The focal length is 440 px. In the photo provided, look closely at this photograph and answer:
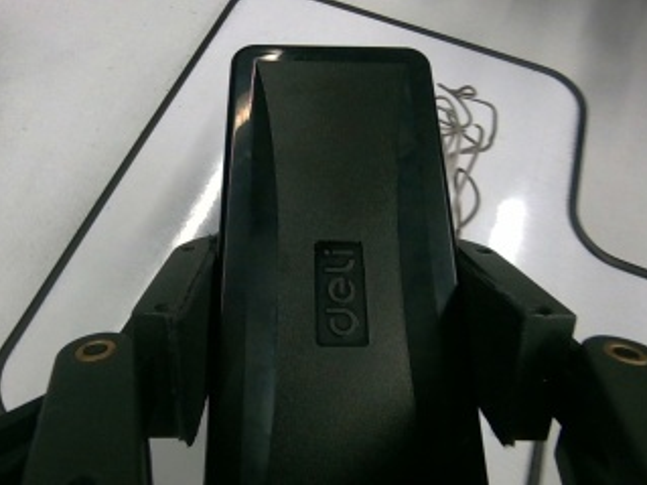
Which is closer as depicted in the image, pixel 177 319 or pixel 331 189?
pixel 177 319

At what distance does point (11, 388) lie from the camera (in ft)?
0.41

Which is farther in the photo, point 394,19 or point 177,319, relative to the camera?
point 394,19

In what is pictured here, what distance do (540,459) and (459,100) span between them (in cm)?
13.4

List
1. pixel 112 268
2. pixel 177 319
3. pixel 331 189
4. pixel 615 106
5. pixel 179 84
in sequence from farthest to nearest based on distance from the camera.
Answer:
pixel 615 106, pixel 179 84, pixel 112 268, pixel 331 189, pixel 177 319

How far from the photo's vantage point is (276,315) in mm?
76

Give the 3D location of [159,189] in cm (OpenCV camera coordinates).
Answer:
(-6.0, -1.9, 15.7)

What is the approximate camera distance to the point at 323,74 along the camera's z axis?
0.09m

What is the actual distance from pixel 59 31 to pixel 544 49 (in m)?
0.22

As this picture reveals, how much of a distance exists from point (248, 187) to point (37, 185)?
117 millimetres

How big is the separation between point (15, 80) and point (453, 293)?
193mm

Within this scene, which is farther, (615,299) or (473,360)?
(615,299)

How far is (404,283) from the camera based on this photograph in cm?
8.1

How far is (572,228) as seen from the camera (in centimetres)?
16.9

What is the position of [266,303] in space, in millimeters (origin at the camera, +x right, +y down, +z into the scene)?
(-10, 11, 77)

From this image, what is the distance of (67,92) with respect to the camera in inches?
6.82

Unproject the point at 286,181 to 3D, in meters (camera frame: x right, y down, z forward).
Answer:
(-0.007, -0.012, 0.085)

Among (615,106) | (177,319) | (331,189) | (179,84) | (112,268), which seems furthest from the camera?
(615,106)

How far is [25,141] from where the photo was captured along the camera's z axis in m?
0.16

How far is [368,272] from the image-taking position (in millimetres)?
81

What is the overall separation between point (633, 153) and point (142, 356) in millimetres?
208

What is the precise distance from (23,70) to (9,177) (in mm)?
53

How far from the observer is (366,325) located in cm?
7.7
